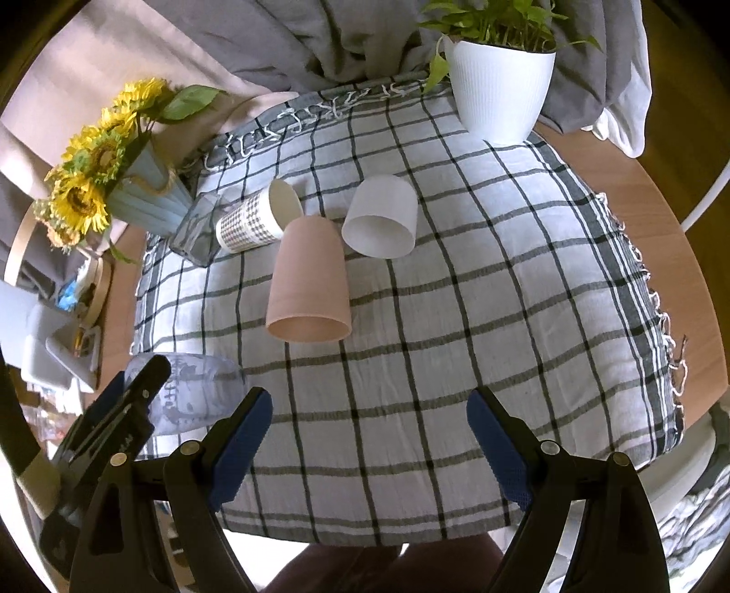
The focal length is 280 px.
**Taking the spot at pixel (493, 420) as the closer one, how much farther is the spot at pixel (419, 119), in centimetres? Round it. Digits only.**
26

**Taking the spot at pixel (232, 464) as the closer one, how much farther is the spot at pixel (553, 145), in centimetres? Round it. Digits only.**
22

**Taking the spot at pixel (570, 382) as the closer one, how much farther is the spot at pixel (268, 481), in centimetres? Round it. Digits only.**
3

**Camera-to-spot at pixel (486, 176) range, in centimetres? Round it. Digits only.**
29

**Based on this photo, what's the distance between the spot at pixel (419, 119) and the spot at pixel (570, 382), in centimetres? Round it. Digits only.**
40

